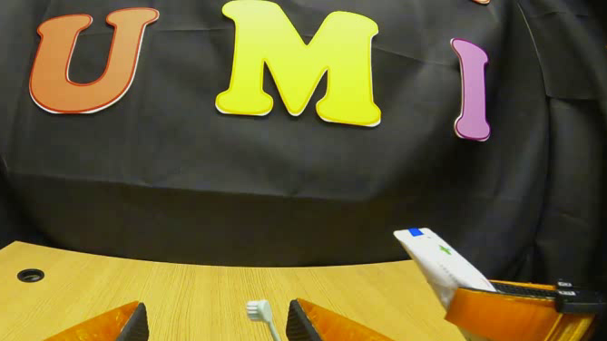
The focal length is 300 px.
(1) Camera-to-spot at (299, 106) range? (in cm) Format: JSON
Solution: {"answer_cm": 56.8}
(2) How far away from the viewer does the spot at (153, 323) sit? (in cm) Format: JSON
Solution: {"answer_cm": 30.9}
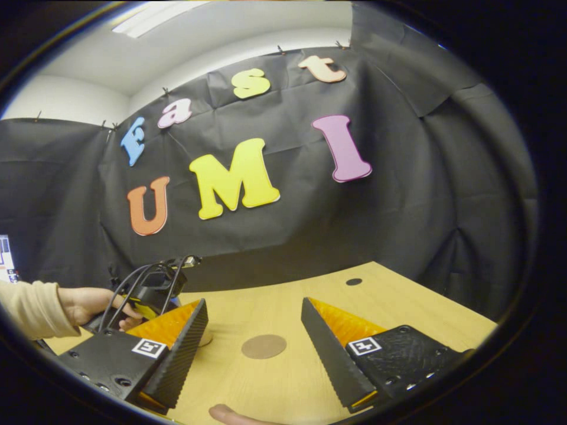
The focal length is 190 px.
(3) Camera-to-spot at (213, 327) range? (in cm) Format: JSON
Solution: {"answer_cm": 39.9}
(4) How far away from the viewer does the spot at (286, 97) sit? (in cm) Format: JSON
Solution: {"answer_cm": 77.4}
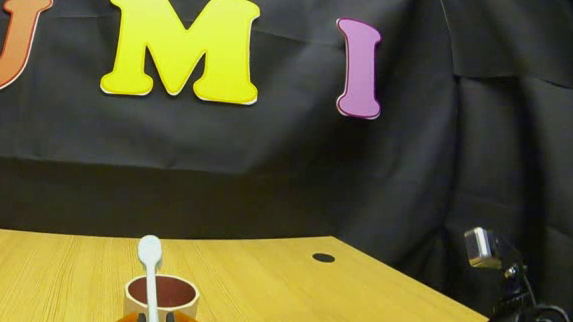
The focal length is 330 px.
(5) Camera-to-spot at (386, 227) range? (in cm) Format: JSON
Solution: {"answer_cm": 88.0}
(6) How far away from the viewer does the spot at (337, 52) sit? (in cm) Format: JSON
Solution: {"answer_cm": 81.8}
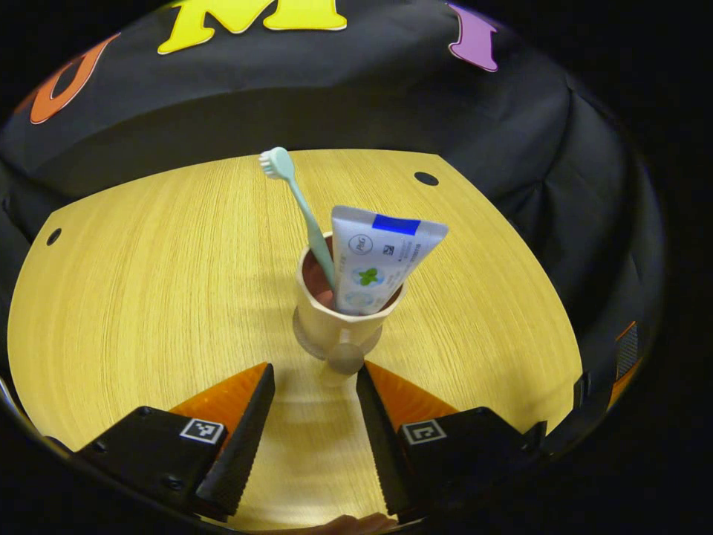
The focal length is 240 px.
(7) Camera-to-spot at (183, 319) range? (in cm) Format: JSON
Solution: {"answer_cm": 17.8}
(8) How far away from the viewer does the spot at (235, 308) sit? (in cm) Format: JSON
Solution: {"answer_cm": 19.7}
